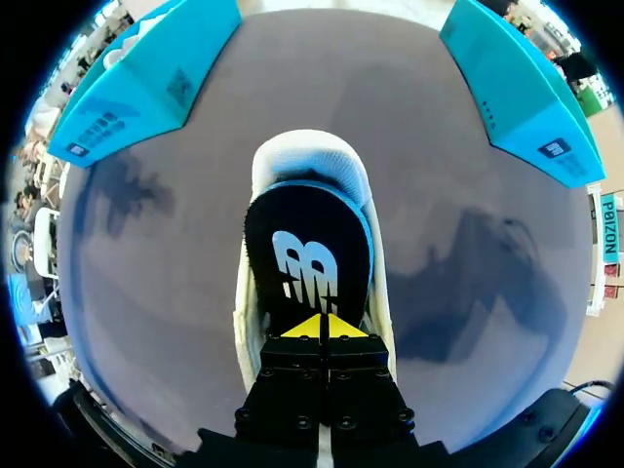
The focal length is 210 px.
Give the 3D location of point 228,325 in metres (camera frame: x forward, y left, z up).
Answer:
(0.175, 0.097, -0.085)

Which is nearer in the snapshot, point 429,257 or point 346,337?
point 346,337

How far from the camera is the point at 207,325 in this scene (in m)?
0.175

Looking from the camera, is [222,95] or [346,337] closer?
[346,337]

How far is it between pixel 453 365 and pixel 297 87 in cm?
37.9

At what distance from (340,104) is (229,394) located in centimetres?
35.4

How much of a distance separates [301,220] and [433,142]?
0.201 metres

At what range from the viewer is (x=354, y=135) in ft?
0.619

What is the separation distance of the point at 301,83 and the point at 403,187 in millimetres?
171

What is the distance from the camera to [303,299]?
10.2 centimetres

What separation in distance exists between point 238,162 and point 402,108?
0.633 feet

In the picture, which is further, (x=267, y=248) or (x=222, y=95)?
(x=222, y=95)

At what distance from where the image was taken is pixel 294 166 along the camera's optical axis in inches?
2.77

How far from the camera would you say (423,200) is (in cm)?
18.6

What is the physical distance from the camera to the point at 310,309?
0.347ft

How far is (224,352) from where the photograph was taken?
173mm

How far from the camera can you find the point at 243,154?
0.185 metres

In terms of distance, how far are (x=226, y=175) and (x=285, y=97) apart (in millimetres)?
110

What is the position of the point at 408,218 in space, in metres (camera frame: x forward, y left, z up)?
(0.185, -0.079, 0.020)

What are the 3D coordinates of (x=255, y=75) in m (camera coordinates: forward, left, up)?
(0.192, 0.091, 0.213)

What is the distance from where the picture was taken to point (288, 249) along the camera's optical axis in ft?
0.282
